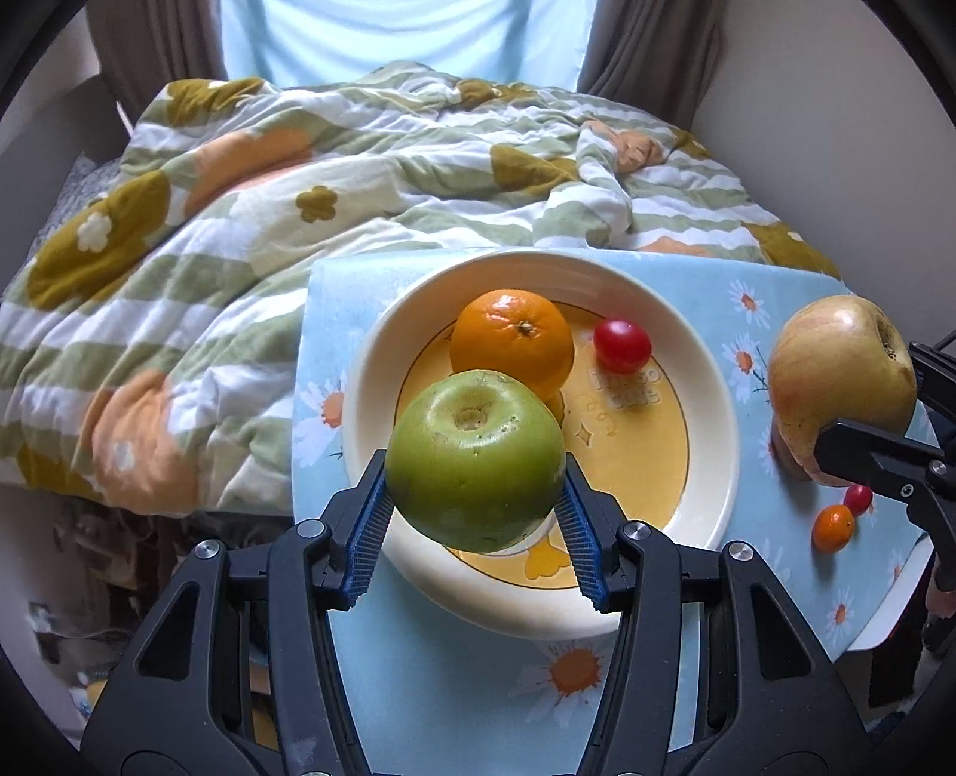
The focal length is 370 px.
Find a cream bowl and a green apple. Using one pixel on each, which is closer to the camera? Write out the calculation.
Cream bowl: pixel (712, 413), depth ≈ 17.6 cm
Green apple: pixel (475, 460), depth ≈ 8.3 cm
Comparison: 8.3 < 17.6
Closer to the camera: green apple
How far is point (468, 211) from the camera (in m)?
0.557
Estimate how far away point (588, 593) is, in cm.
7.0
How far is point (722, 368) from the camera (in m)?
0.227
